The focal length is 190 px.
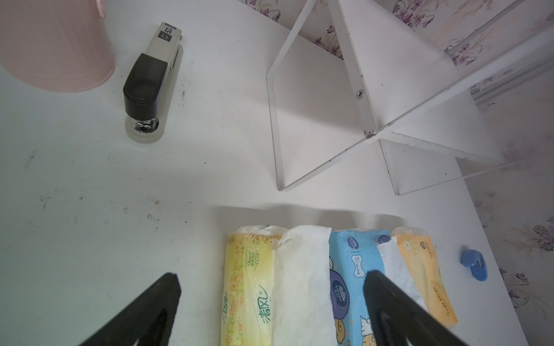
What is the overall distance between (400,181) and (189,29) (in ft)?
1.627

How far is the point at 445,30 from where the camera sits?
0.483 m

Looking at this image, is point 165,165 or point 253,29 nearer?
point 165,165

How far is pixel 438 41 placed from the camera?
1.673 ft

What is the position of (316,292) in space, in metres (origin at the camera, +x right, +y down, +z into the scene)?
(0.046, 0.125, 0.212)

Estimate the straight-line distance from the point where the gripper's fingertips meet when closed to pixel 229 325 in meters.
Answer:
0.111

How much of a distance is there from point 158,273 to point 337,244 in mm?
197

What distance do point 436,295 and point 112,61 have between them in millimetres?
556

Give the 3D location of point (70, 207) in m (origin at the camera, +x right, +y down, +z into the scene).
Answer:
(-0.184, 0.031, 0.176)

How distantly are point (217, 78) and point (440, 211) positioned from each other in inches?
22.53

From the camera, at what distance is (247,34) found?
0.369m

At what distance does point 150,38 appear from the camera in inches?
10.69

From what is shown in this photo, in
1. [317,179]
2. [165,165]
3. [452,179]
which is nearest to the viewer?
[165,165]

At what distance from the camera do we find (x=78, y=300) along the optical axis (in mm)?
159

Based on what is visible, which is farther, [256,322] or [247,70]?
[247,70]

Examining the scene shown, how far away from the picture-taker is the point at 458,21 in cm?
46.4

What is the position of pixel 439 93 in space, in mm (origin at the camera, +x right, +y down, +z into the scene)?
(99, -43, 116)

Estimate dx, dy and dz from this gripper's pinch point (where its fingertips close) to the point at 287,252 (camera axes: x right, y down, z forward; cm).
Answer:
(1.5, 3.1, 11.2)

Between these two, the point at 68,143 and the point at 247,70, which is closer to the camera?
the point at 68,143

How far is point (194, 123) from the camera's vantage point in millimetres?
258

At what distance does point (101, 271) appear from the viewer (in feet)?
0.561

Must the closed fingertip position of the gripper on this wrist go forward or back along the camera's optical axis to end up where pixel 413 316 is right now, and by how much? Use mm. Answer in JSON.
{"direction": "back", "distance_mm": 30}

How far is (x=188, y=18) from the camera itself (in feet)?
1.037

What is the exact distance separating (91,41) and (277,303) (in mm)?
295

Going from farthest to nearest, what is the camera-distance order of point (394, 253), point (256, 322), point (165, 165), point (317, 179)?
point (317, 179) → point (394, 253) → point (165, 165) → point (256, 322)

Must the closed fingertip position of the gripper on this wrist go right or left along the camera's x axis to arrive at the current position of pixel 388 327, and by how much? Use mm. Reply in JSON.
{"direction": "right", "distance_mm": 47}

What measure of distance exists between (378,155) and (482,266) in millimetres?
332
